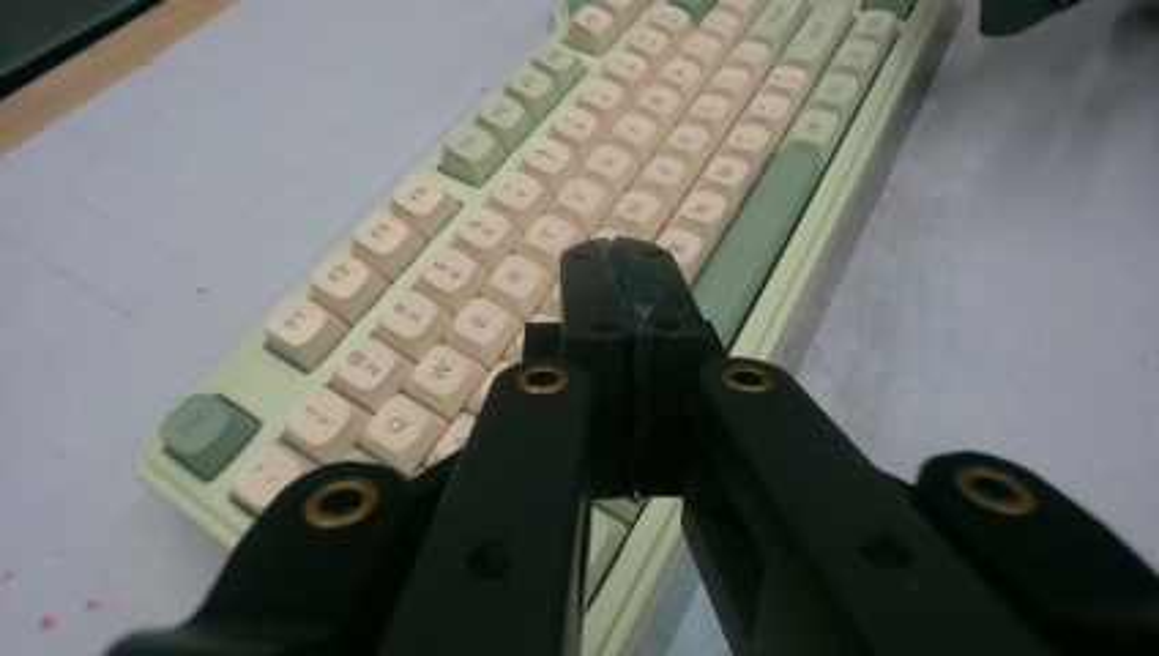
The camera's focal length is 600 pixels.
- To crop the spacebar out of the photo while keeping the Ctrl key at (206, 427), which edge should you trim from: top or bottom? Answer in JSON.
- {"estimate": "top"}
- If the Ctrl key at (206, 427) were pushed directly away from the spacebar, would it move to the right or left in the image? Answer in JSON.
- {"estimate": "left"}
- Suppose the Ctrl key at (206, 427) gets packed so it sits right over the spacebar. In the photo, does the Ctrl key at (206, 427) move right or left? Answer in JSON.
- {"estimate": "right"}
